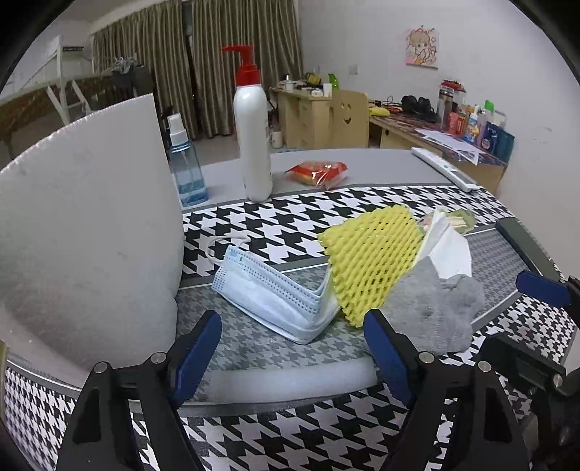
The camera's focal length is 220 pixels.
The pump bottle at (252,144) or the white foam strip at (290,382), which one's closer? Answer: The white foam strip.
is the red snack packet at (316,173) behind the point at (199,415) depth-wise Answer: Yes.
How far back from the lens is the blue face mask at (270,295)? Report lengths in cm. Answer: It's 15.2 cm away.
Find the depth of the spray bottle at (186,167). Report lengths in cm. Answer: 24.7 cm or so.
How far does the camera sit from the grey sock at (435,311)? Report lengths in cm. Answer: I'd estimate 11.9 cm.
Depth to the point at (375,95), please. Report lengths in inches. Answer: It's about 55.0 in away.
